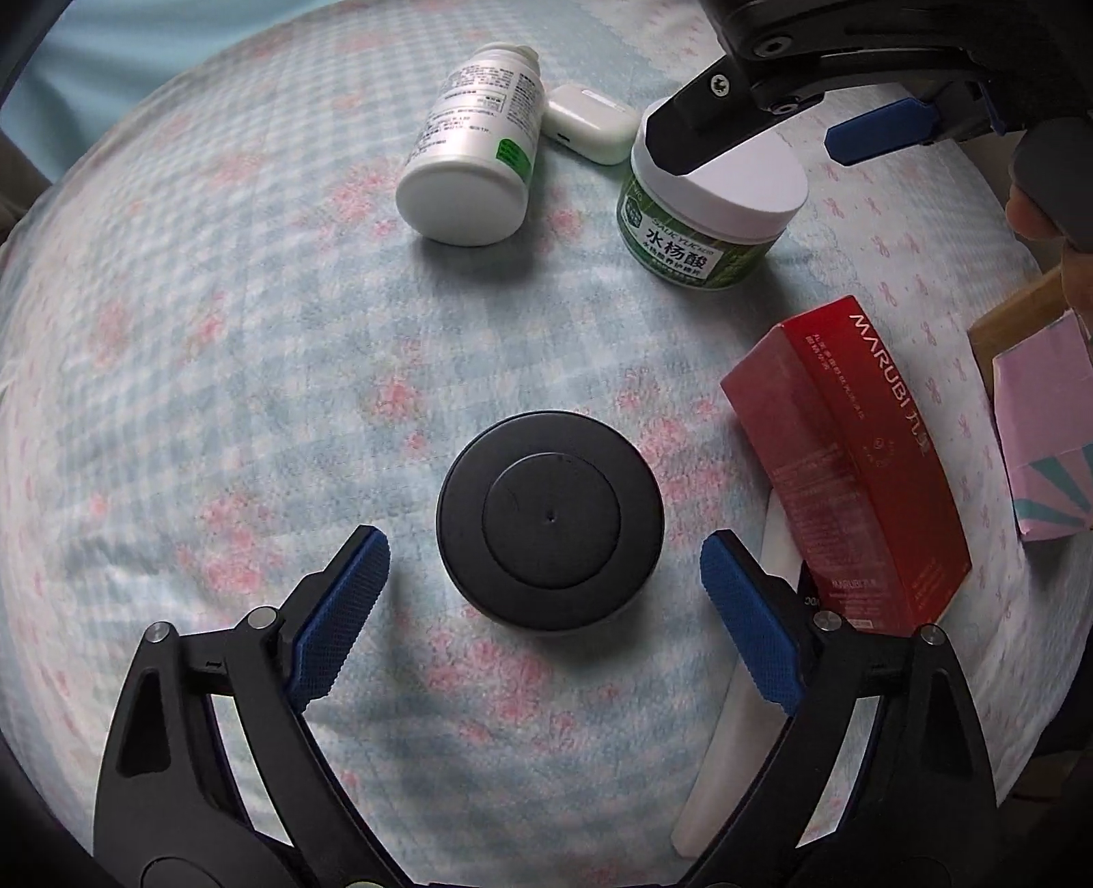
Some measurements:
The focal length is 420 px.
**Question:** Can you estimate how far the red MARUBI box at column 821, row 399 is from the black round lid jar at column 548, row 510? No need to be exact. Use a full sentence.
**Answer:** The real-world distance between the black round lid jar at column 548, row 510 and the red MARUBI box at column 821, row 399 is approximately 7cm.

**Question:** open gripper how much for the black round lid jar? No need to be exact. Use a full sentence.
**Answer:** The real width of the black round lid jar is roughly 5cm.

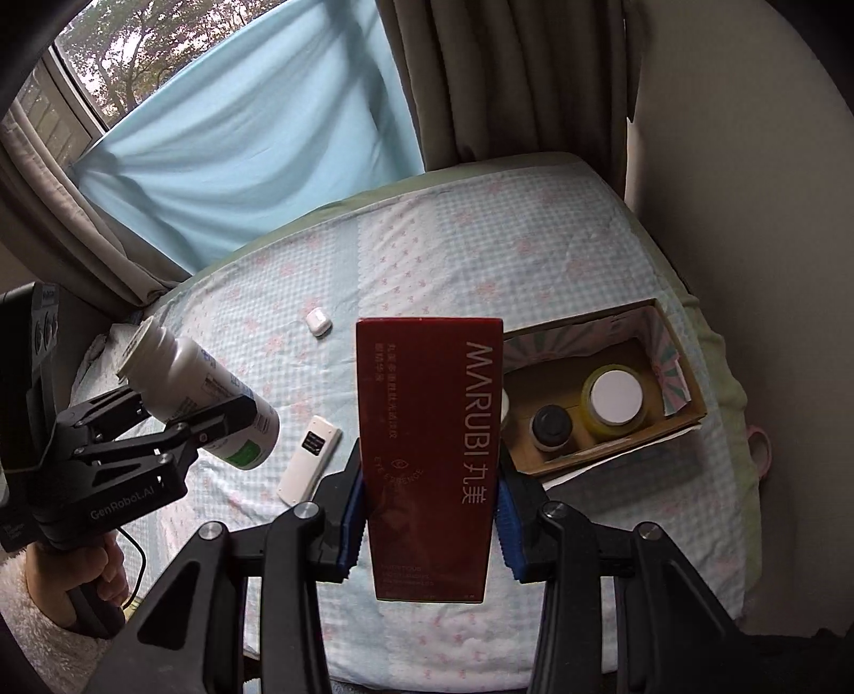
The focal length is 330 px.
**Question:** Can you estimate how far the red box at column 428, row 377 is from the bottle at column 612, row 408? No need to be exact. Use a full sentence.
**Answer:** The real-world distance between the bottle at column 612, row 408 and the red box at column 428, row 377 is approximately 36cm.

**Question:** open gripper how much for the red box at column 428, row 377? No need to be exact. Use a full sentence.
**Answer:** The real width of the red box at column 428, row 377 is roughly 4cm.

